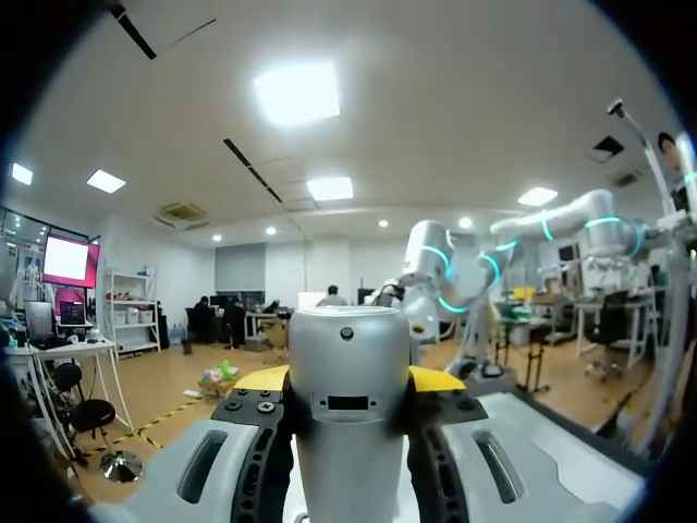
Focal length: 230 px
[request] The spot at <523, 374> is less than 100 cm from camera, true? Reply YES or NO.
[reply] NO
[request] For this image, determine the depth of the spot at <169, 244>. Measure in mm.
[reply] 3861 mm
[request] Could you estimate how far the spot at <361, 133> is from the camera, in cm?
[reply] 201.7 cm
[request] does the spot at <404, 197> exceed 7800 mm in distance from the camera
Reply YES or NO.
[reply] NO
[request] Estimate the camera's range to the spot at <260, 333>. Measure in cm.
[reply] 441.1 cm
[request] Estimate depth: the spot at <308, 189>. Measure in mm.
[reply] 3119 mm
